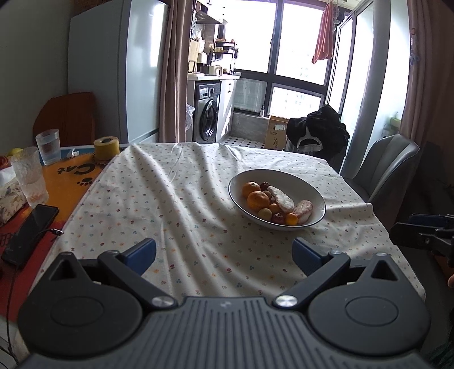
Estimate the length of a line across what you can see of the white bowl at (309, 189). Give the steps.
Actual size: about 20.7 cm
Edge pixels: (227, 187), (325, 213)
Size in the image = sqrt((325 - 227)^2 + (213 - 187)^2) = 101 px
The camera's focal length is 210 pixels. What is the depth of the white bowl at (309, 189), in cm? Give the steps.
Depth = focal length * actual size / size in the image = 210 * 20.7 / 101 = 43.0 cm
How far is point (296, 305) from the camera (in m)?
0.057
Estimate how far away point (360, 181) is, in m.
1.260
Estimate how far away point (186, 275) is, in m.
0.283
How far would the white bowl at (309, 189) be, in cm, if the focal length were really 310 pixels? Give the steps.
Depth = focal length * actual size / size in the image = 310 * 20.7 / 101 = 63.5 cm
